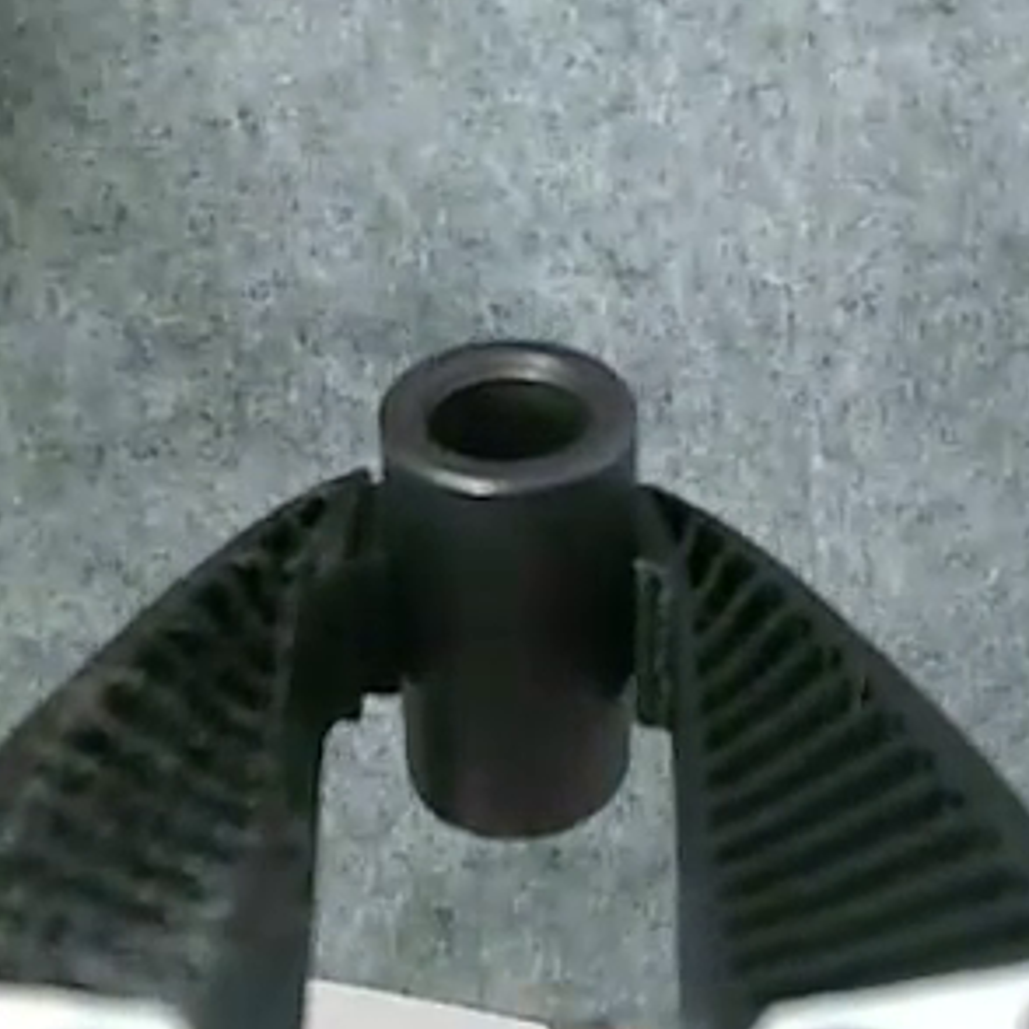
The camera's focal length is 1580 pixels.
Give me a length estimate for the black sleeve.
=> roughly 42 millimetres
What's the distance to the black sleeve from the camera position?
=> roughly 125 millimetres
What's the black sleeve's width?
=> roughly 18 millimetres
